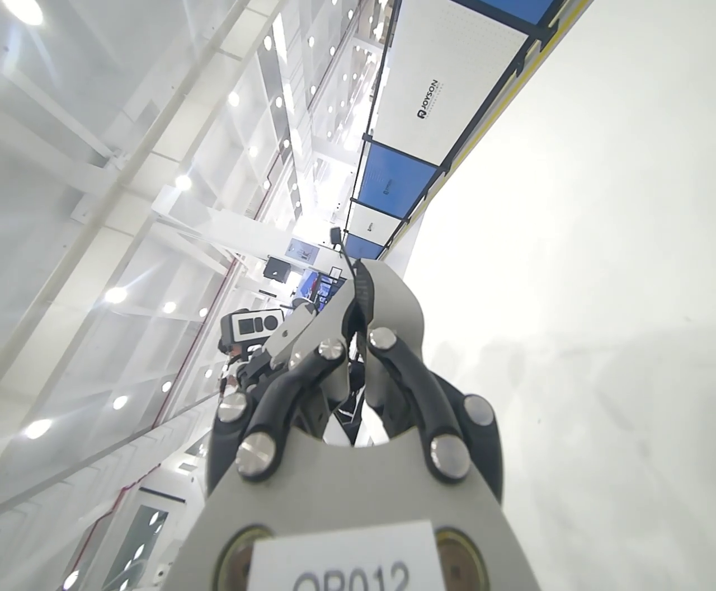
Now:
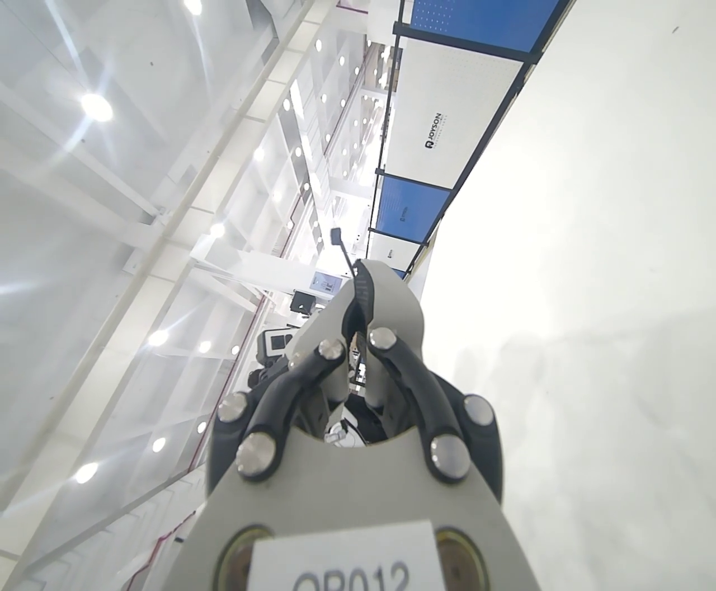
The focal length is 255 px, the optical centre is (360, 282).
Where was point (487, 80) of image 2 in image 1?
[489, 49]
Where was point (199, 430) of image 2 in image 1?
[164, 389]
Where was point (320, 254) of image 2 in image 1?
[297, 220]
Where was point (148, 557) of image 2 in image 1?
[111, 505]
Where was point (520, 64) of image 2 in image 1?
[525, 36]
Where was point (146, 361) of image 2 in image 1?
[103, 319]
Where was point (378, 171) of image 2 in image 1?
[365, 137]
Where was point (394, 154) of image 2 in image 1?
[383, 119]
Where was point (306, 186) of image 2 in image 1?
[286, 143]
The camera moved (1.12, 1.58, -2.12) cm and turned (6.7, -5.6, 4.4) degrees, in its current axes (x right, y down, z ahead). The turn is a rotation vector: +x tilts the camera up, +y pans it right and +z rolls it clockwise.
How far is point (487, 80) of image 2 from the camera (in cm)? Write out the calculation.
Same point in image 1: (489, 49)
Lens distortion: small
Without the rotation = (489, 49) rotated by (-6.7, 5.6, -4.4) degrees = (491, 80)
Disparity in x = 491 - 487 = 4 px, too small to triangulate
Depth ≈ 192.5 cm
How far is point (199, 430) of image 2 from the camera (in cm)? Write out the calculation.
Same point in image 1: (164, 389)
Lens distortion: small
Without the rotation = (164, 389) rotated by (-6.7, 5.6, -4.4) degrees = (201, 431)
Disparity in x = 201 - 199 = 2 px, too small to triangulate
Depth ≈ 685.6 cm
